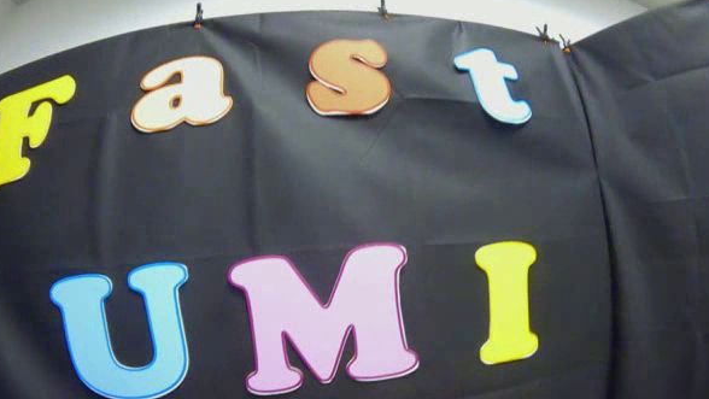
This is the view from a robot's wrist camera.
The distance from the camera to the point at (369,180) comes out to 92.8 centimetres.
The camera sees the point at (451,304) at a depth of 85.7 centimetres.
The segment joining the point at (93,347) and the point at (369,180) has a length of 79.0 centimetres.
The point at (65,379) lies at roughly 67.2 centimetres from the camera.
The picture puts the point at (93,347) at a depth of 70.3 centimetres.
